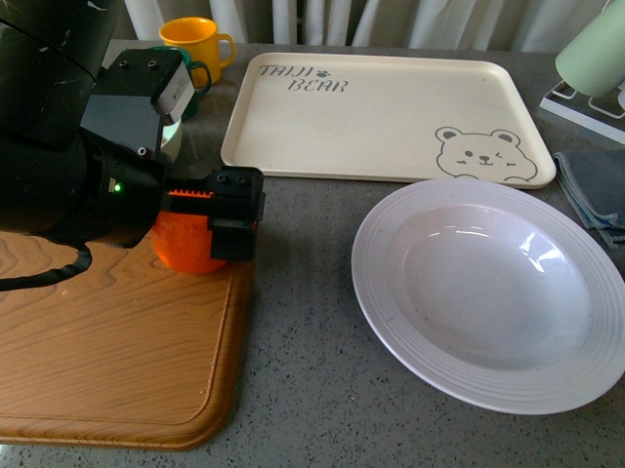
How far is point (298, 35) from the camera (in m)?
0.668
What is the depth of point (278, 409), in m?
0.280
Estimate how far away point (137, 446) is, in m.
0.259
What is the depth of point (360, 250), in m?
0.328
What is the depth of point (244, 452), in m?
0.262
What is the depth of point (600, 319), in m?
0.295
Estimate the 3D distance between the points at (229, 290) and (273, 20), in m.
0.511
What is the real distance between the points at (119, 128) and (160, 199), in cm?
4.8
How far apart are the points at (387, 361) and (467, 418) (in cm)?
6.8
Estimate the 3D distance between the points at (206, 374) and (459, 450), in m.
0.187
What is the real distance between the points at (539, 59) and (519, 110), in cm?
17.3
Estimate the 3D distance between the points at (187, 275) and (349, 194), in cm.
19.1
